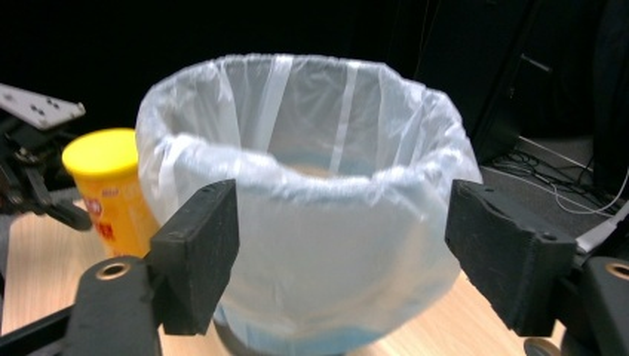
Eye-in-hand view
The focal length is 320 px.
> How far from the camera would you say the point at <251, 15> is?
45.8 in
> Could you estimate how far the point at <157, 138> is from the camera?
7.2 in
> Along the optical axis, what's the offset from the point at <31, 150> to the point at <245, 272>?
-5.7 in
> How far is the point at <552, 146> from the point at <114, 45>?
94.2 in
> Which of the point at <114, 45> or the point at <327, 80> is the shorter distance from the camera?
the point at <327, 80>
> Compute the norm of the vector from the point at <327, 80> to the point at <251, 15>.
38.5 in
